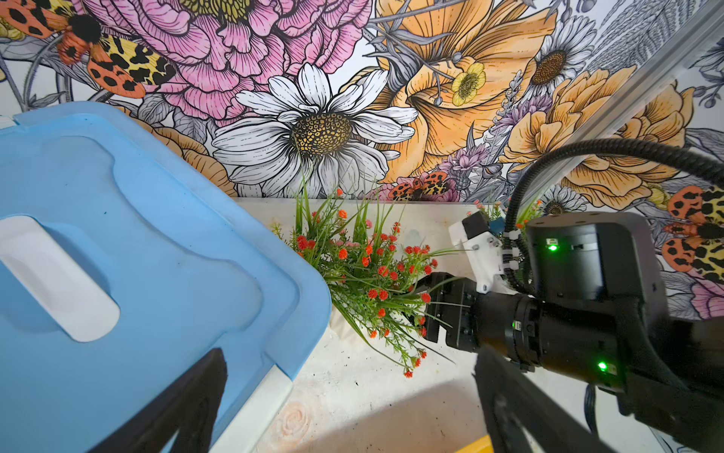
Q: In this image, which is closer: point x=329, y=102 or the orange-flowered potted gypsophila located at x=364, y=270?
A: orange-flowered potted gypsophila located at x=364, y=270
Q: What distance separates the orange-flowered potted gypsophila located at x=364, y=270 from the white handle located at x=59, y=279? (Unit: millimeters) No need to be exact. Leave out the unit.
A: 225
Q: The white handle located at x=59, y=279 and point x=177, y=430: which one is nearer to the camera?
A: point x=177, y=430
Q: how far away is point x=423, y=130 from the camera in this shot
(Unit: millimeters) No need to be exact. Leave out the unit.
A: 474
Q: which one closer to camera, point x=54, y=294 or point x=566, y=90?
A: point x=54, y=294
